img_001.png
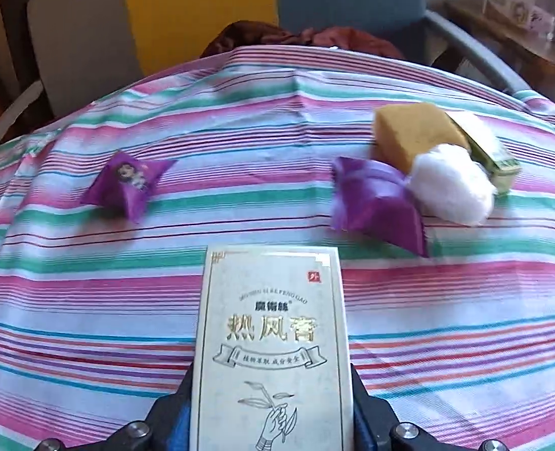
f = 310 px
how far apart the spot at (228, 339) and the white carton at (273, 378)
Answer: 1.9 cm
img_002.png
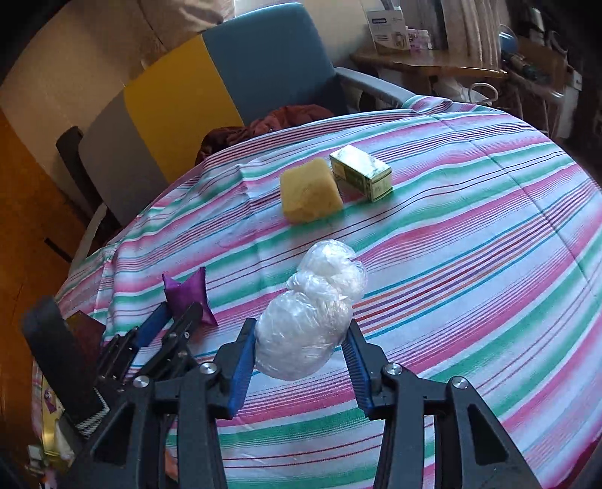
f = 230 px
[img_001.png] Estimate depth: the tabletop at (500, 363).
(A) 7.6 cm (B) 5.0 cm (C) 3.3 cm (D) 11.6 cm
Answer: D
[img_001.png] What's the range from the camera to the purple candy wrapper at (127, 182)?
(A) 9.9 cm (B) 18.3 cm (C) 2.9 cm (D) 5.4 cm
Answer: B
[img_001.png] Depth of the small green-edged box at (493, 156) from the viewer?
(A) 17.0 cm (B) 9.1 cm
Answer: A
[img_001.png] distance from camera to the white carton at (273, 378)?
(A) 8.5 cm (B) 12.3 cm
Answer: A
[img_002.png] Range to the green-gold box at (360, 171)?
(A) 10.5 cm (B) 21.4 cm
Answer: B
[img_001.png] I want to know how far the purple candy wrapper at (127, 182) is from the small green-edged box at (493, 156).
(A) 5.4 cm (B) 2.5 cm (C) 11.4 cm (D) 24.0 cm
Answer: D
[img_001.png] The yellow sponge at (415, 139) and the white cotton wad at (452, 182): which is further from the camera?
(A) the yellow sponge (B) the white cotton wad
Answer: A
